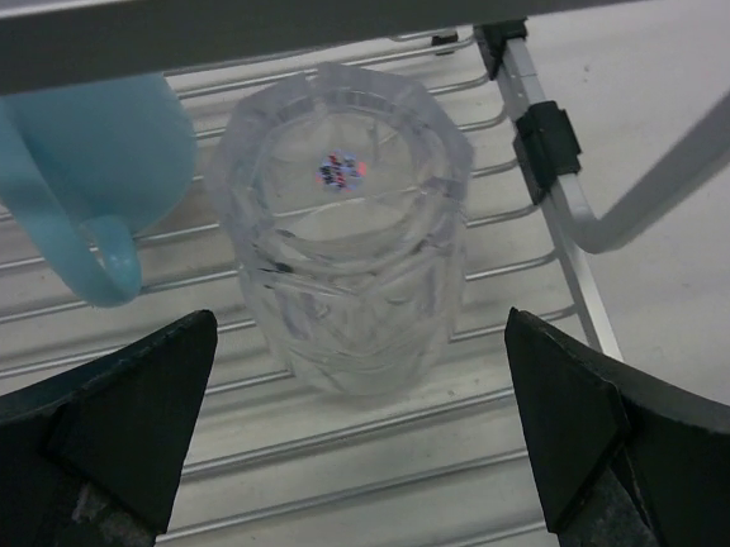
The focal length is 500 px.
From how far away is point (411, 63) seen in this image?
294mm

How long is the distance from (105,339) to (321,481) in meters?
0.127

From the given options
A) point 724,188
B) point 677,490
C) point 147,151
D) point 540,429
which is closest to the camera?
point 677,490

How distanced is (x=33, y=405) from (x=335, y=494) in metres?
0.167

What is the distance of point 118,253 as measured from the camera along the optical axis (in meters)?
0.188

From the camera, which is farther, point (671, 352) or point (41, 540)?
point (671, 352)

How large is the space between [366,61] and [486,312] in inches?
6.54

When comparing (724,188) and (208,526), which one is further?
(724,188)

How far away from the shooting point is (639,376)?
9.2 centimetres

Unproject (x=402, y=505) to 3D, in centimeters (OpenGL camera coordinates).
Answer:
(1.7, -10.2, -21.7)

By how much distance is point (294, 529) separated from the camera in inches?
8.52

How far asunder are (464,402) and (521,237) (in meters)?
0.090

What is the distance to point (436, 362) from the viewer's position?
23.6 centimetres

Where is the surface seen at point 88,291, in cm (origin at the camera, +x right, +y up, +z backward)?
(-9.4, -0.6, -17.1)

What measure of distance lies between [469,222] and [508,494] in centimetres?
13.1

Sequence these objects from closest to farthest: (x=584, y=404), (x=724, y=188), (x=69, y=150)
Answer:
(x=584, y=404)
(x=69, y=150)
(x=724, y=188)

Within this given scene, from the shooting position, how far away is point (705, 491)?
0.062m

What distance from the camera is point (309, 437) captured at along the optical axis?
0.229 m

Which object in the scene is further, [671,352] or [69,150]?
[671,352]

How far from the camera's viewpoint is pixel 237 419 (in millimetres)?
233

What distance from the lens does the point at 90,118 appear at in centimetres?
15.9

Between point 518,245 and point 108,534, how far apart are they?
0.216m

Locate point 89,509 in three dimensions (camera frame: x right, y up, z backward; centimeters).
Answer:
(-4.6, -4.0, -8.4)
